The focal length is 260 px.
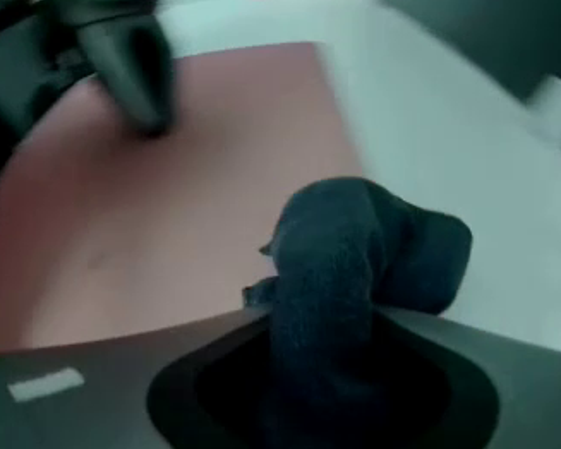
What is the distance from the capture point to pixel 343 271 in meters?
0.091

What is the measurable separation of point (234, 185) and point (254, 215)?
0.031 meters

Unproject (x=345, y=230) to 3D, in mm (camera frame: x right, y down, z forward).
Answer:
(25, 3, 100)

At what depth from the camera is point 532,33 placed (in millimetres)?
122

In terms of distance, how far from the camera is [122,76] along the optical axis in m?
0.166

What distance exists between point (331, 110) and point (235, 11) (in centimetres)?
53.1

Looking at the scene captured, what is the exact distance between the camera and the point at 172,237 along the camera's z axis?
163mm

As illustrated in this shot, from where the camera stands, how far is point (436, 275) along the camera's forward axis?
103mm

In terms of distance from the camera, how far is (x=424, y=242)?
0.343 feet

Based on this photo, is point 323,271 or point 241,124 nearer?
point 323,271

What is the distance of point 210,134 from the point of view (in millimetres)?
217

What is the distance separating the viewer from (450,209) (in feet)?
0.458

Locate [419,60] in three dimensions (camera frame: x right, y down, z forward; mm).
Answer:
(171, -204, 254)

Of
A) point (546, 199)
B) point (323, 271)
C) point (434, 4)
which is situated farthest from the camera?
point (434, 4)

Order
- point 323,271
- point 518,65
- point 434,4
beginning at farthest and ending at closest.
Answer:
point 434,4 > point 518,65 > point 323,271

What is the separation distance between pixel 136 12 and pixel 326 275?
9.11 inches

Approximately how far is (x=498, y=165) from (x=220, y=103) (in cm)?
25.8

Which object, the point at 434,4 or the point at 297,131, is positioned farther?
the point at 434,4

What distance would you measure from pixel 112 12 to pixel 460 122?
0.979 feet

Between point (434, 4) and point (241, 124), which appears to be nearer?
point (241, 124)

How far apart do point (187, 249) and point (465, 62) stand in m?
0.375

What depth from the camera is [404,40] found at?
11.63 inches

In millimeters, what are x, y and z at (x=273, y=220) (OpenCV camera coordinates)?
(-4, -2, 158)
